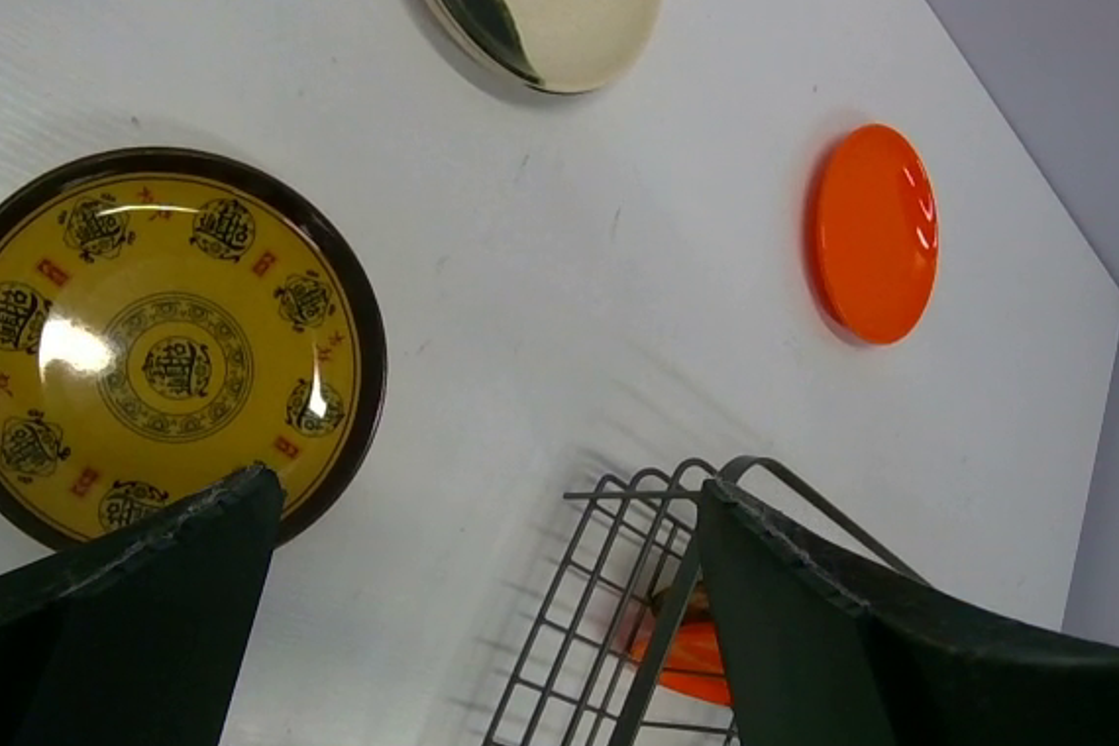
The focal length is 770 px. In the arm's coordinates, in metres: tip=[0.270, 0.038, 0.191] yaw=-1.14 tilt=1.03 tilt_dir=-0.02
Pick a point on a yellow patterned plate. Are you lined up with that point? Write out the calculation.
Yellow patterned plate: at (158, 324)
Spot straight below the gripper: (228, 447)
Offset right in the image: about -0.026 m
Offset up in the image: about 0.045 m
Image right, in the arm's axes = (cos(yaw), sin(yaw)) = (cos(-1.14), sin(-1.14)) = (0.418, -0.909)
Image up, in the arm's axes = (-sin(yaw), cos(yaw)) = (0.909, 0.418)
Move = offset right * image right + offset up * image up = -0.026 * (0.418, -0.909) + 0.045 * (0.909, 0.418) = (0.030, 0.042) m
Goal = tip + move = (0.270, 0.038) + (0.030, 0.042) = (0.300, 0.080) m
Length of the move = sqrt(0.030^2 + 0.042^2) = 0.052 m
Lined up (within 0.02 m)? 0.052 >= 0.02, so no
